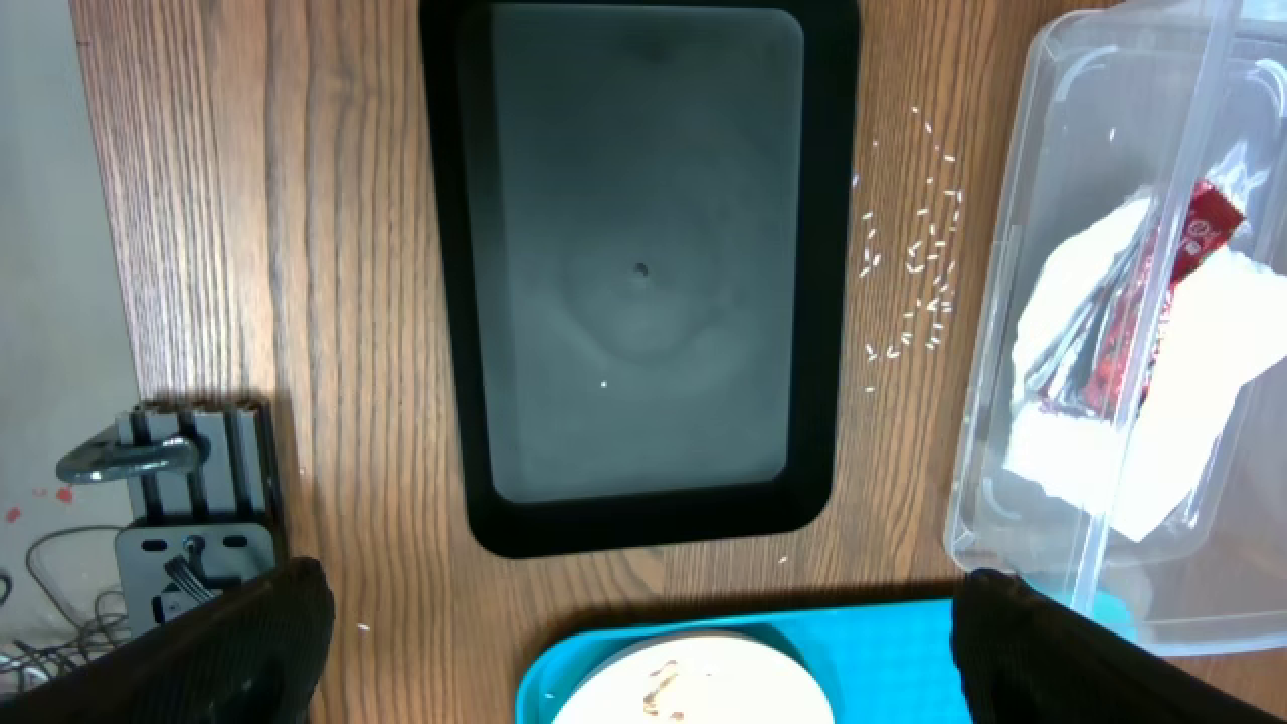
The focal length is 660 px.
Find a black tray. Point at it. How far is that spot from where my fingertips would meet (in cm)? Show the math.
Where the fingertips would meet: pixel (640, 594), depth ≈ 9.5 cm
Black tray: pixel (640, 121), depth ≈ 31.6 cm
Forward = object depth - fingertip depth = 31.6 - 9.5 = 22.1 cm
Right of the fingertips ≈ -0.2 cm
Down from the fingertips ≈ -15.1 cm
Total distance = √(forward² + right² + down²) = √(22.1² + (-0.2)² + (-15.1)²) = 26.8 cm
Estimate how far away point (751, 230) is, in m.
0.34
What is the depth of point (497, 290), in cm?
32.4
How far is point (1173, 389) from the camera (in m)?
0.37
